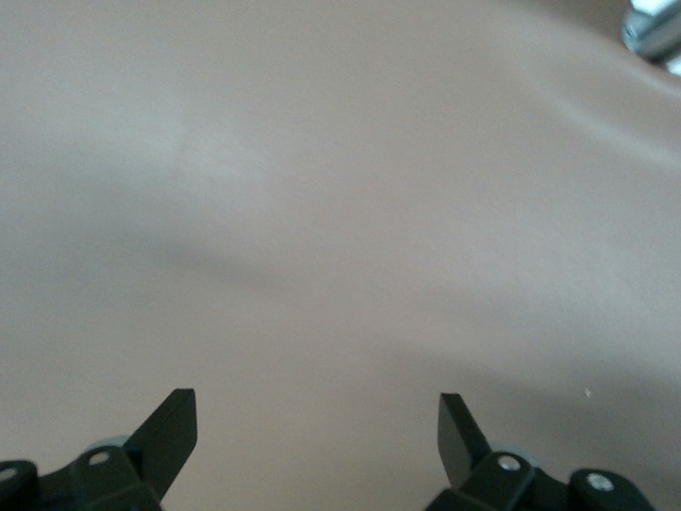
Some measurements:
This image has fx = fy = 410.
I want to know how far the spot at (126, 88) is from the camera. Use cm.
42.4 centimetres
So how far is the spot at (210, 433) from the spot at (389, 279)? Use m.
0.254 metres
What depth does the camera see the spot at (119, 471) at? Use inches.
3.9 inches
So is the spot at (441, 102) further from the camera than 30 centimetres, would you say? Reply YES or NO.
YES
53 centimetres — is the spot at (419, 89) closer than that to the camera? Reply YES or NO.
YES
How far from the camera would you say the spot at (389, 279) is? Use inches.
16.5 inches
